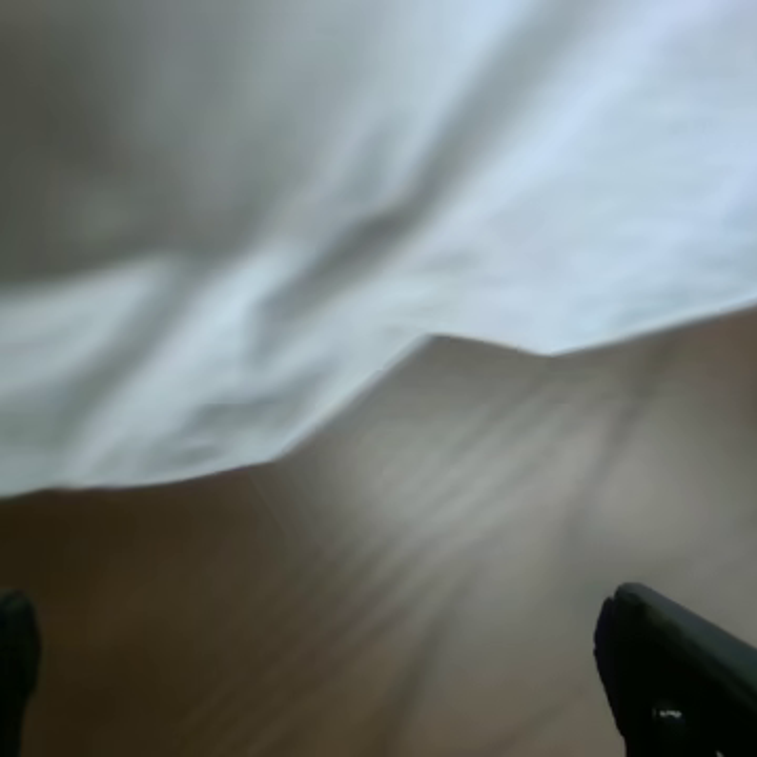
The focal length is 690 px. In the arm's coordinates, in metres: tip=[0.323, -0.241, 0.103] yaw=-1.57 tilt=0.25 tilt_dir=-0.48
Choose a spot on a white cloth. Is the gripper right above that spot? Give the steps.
White cloth: at (59, 234)
Spot straight below the gripper: (274, 405)
Offset right in the image ≈ -0.057 m
Offset up in the image ≈ 0.049 m
Image right, in the arm's axes = (cos(yaw), sin(yaw)) = (cos(-1.57), sin(-1.57)) = (0.001, -1.000)
Image up, in the arm's axes = (-sin(yaw), cos(yaw)) = (1.000, 0.001)
Move = offset right * image right + offset up * image up = -0.057 * (0.001, -1.000) + 0.049 * (1.000, 0.001) = (0.049, 0.057) m
Goal = tip + move = (0.323, -0.241) + (0.049, 0.057) = (0.372, -0.184) m
Distance to move = sqrt(0.049^2 + 0.057^2) = 0.075 m
Lined up (within 0.02 m)? 0.075 >= 0.02, so no
